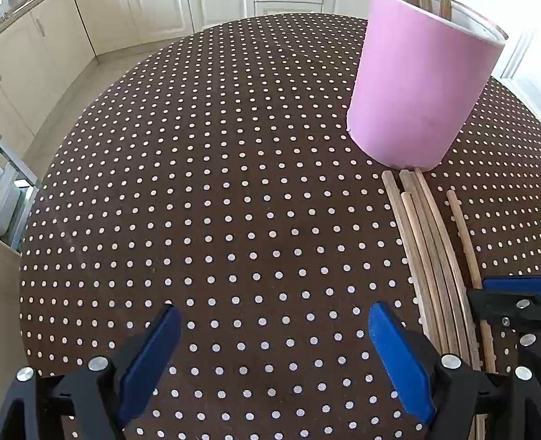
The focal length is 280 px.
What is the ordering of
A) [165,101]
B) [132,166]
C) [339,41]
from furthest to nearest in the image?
1. [339,41]
2. [165,101]
3. [132,166]

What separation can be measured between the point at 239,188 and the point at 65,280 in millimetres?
128

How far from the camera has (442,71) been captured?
106 mm

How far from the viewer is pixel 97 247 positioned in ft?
0.507

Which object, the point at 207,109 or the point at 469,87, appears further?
the point at 207,109

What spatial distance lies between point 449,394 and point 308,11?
1.742 meters

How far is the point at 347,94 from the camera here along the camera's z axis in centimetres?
21.5

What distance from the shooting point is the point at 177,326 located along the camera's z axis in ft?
0.337

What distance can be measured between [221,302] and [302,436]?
0.261 ft

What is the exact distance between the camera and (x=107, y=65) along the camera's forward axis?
1453 millimetres

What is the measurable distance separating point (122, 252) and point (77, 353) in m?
0.068

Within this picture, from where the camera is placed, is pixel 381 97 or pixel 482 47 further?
pixel 381 97

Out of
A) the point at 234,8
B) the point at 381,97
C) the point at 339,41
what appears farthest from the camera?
the point at 234,8

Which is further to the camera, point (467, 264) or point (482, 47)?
point (467, 264)

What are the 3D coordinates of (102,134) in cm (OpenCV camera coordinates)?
(-14.1, -7.4, 20.2)

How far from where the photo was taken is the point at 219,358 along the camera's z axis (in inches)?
4.93

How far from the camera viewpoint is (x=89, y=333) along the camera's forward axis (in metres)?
0.129

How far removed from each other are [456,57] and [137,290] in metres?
0.202

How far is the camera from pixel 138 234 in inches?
6.20

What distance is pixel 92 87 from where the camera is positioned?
1341 millimetres

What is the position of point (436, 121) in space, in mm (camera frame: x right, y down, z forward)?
(92, -56, 132)

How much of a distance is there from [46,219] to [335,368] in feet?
0.709

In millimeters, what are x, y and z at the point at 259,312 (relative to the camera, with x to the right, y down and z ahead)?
(-6, 46, 136)
